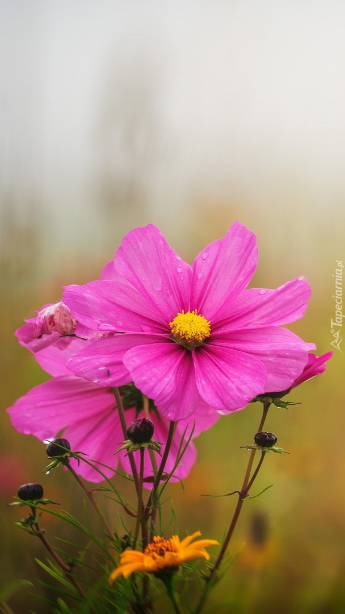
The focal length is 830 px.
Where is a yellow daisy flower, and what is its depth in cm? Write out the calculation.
Pixel: (162, 555)
Edge pixels: (112, 573), (218, 542)
Size in the image = √((218 - 112)² + (573 - 542)²) = 110 px
Actual size ≈ 3.1 cm
Depth = focal length · actual size / size in the image = 830 · 3.1 / 110 = 23.4 cm
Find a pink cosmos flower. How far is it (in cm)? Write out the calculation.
Pixel: (190, 325)
Edge pixels: (71, 311), (314, 345)
Size in the image = √((314 - 71)² + (345 - 311)²) = 245 px
Actual size ≈ 7.8 cm
Depth = focal length · actual size / size in the image = 830 · 7.8 / 245 = 26.4 cm
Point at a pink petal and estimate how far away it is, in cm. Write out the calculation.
Pixel: (58, 406)
Edge pixels: (11, 419), (110, 392)
Size in the image = √((110 - 11)² + (419 - 392)²) = 103 px
Actual size ≈ 3.6 cm
Depth = focal length · actual size / size in the image = 830 · 3.6 / 103 = 29.0 cm
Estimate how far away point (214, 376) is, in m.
0.248
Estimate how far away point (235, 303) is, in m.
0.274
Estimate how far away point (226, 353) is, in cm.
26.0
